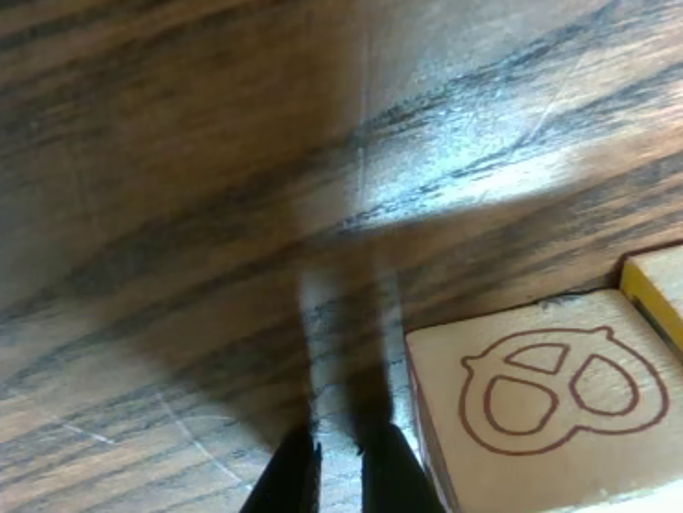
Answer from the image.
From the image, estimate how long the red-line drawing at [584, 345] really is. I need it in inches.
About 0.9 inches
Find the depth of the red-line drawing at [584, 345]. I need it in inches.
About 3.0 inches
